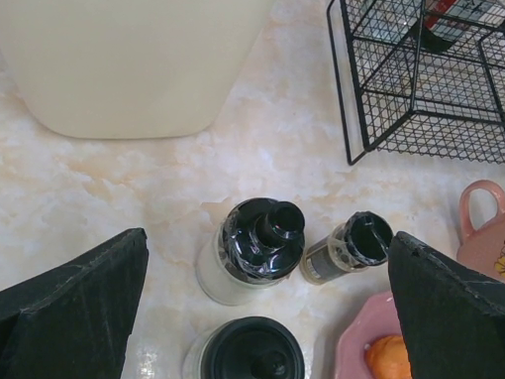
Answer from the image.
From the camera, how far is the black cap at x=252, y=362, in centimeters? Format: JSON
Answer: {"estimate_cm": 25.4}
5 centimetres of clearance, enough for the small jar at x=351, y=250? Format: JSON
Answer: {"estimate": true}
Not the pixel distance, the real one: how far is the black cap at x=252, y=362 from the small jar at x=351, y=250, in centimeters? Format: JSON
Answer: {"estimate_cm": 10.9}
